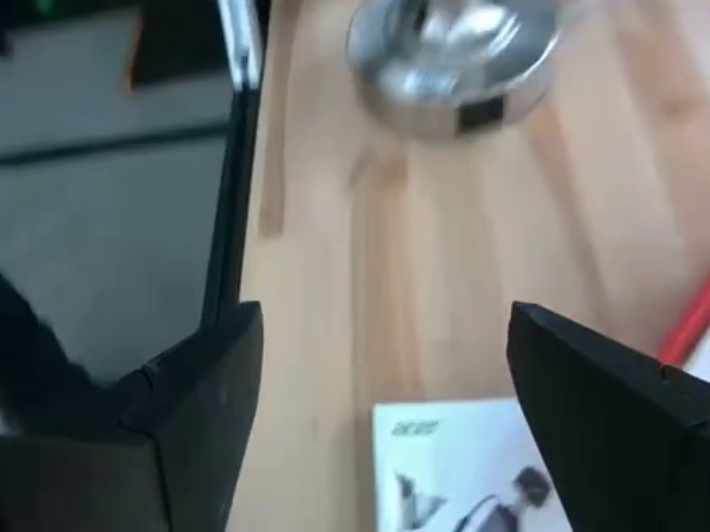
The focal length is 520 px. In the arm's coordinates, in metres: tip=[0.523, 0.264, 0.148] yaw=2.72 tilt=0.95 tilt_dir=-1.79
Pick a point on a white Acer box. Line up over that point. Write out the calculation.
White Acer box: at (465, 482)
Spot straight below the gripper: (454, 450)
Offset right in the image ~ 0.003 m
Offset up in the image ~ -0.013 m
Image right, in the arm's axes = (cos(yaw), sin(yaw)) = (cos(2.72), sin(2.72)) = (-0.912, 0.409)
Image up, in the arm's axes = (-sin(yaw), cos(yaw)) = (-0.409, -0.912)
Move = offset right * image right + offset up * image up = 0.003 * (-0.912, 0.409) + (-0.013) * (-0.409, -0.912) = (0.003, 0.013) m
New position = tip + move = (0.523, 0.264) + (0.003, 0.013) = (0.526, 0.277) m
Distance to move = sqrt(0.003**2 + 0.013**2) = 0.013 m
Lined up already (within 0.02 m)? 0.013 < 0.02, so yes
